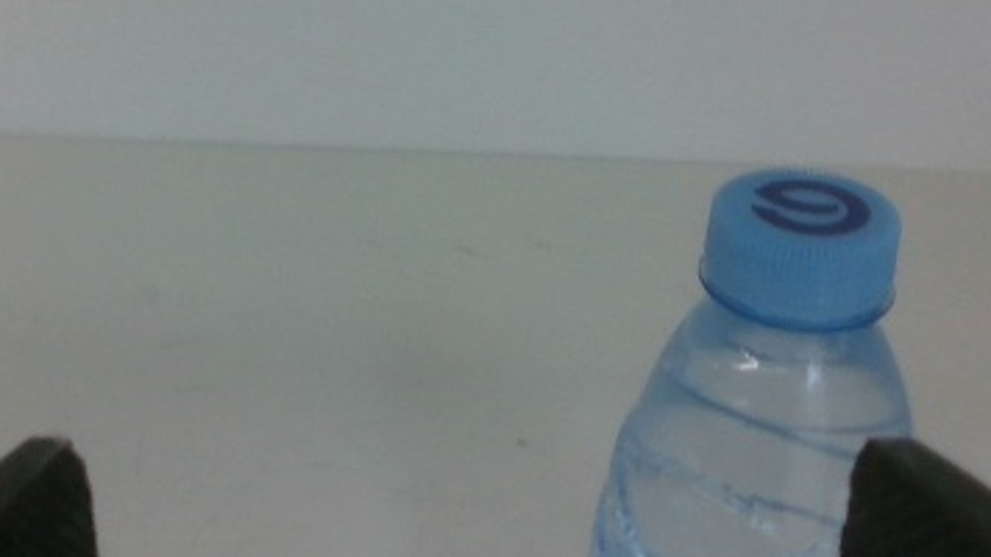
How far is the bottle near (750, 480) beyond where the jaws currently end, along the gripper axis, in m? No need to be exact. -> Approx. 0.08 m.
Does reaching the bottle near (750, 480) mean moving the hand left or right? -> Right.
